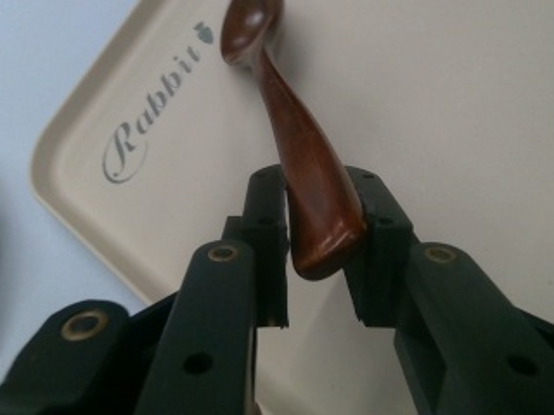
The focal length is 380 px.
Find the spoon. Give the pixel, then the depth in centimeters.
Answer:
[309, 163], 9.8 centimeters

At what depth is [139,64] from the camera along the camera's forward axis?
221 millimetres

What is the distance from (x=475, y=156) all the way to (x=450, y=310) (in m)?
0.096

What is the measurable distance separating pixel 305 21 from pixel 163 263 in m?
0.136

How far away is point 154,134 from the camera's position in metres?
0.198

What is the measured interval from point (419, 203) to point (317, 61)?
8.5 centimetres

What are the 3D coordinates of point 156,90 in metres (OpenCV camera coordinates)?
(-0.066, -0.065, 0.209)

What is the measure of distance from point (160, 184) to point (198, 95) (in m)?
0.051

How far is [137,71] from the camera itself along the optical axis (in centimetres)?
21.9

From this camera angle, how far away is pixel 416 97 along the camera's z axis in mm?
153

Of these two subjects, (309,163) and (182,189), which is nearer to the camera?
(309,163)

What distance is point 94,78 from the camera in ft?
0.724

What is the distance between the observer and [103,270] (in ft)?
0.607

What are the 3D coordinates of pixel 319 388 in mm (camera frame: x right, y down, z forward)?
(15, 63, 130)

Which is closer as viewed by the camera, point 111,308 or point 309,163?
point 111,308

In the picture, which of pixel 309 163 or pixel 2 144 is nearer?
pixel 309 163

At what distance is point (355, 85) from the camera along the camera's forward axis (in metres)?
0.165

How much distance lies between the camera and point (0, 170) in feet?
0.795
